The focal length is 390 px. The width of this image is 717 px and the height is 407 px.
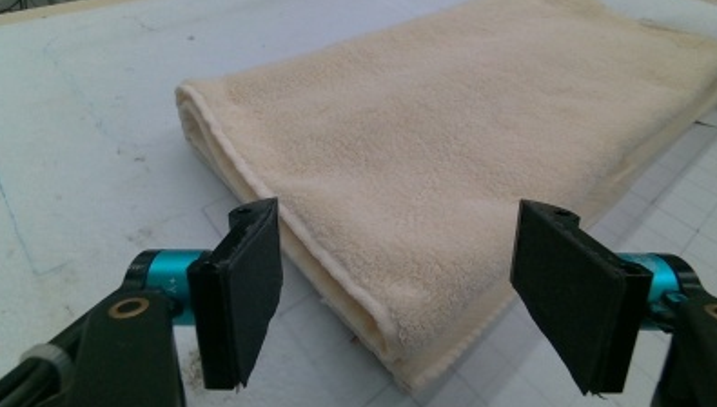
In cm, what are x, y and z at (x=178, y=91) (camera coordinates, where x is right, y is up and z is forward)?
(-9.1, 5.7, 19.9)

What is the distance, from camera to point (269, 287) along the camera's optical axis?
0.089 meters

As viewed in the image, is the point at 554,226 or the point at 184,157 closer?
the point at 554,226

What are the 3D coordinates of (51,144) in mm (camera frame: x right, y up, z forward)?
(-170, 33, 216)

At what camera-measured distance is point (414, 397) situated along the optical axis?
0.457 ft

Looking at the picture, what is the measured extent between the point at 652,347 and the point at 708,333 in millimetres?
121

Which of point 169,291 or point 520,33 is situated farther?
point 520,33

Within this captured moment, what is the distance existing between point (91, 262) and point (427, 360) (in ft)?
0.476

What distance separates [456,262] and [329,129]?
0.302 ft

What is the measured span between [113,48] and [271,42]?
116 mm

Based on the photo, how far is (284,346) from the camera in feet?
0.488

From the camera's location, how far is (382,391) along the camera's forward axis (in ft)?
0.459

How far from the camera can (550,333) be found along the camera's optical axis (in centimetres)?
8.6

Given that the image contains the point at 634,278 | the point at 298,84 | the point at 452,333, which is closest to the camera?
the point at 634,278

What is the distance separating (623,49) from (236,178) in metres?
0.287

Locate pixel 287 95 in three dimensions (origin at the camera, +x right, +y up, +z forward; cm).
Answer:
(-3.9, 5.9, 21.6)

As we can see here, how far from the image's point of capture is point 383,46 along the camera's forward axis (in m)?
0.258

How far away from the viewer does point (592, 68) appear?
262mm

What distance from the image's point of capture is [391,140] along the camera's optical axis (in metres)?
0.193

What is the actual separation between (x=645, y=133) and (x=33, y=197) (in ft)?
1.073

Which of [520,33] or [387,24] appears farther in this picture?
[387,24]

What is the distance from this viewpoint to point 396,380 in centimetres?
14.3

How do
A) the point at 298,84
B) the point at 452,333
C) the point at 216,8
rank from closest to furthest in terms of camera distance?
1. the point at 452,333
2. the point at 298,84
3. the point at 216,8
